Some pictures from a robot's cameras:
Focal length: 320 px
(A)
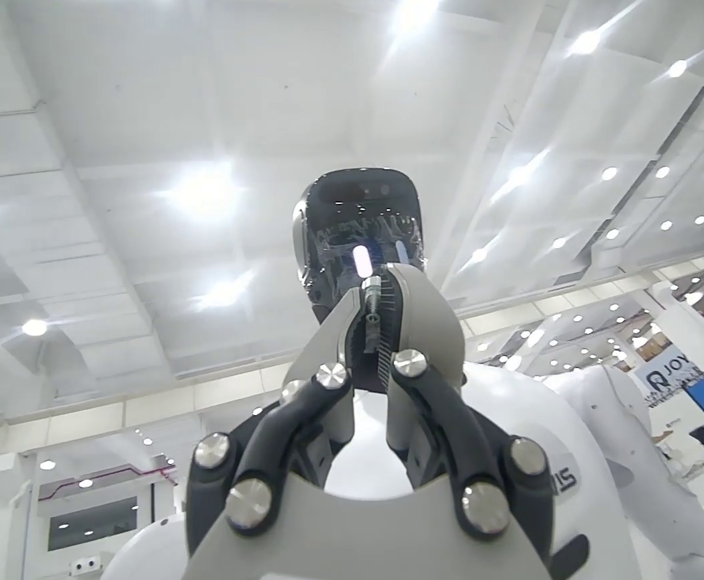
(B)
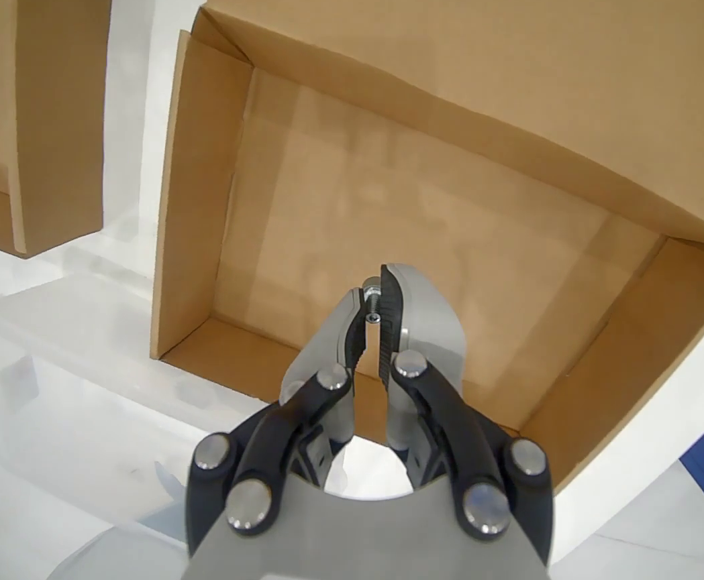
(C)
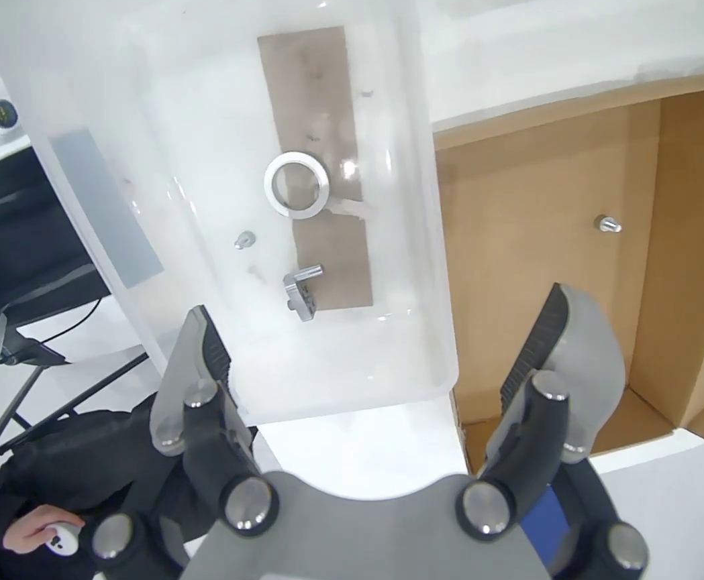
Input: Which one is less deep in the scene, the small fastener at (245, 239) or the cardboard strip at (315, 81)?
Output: The cardboard strip, it seems.
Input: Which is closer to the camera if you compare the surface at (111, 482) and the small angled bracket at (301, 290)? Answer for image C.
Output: The small angled bracket at (301, 290).
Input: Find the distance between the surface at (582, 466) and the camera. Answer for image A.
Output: About 0.8 feet from the camera.
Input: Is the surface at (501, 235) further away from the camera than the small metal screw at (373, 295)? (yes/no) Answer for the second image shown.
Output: yes
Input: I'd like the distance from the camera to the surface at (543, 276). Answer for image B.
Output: It's about 0.8 feet away.
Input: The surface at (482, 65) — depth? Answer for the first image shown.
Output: Close to 10.3 feet.
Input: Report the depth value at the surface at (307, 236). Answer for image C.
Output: Somewhere near 0.9 feet.
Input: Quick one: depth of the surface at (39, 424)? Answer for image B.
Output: Depth: 1.0 feet.
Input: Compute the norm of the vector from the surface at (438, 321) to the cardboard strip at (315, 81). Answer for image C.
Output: The distance is about 0.6 feet.
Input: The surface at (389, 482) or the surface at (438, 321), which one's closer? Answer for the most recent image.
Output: The surface at (438, 321) sits closer.
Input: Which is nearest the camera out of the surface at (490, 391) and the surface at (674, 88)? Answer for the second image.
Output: The surface at (674, 88) is nearer.
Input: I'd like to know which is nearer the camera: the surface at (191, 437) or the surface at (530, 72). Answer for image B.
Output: The surface at (530, 72) is in front.
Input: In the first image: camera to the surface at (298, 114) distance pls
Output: 10.4 feet from the camera.
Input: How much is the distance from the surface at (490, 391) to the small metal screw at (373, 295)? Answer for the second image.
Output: About 0.7 feet.
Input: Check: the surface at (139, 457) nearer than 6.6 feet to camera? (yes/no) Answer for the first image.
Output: no
